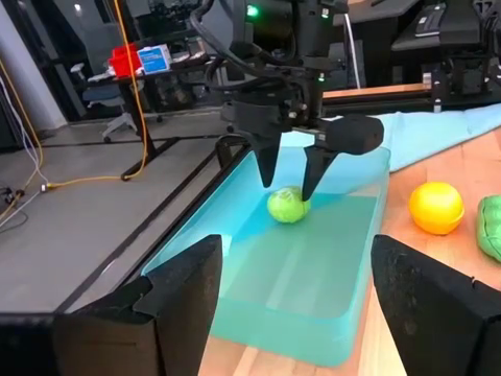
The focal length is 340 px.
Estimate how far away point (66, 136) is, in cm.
420.0
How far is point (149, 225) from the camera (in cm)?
208.0
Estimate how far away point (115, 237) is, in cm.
203.8
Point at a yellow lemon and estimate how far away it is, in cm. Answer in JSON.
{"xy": [435, 202], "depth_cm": 34.0}
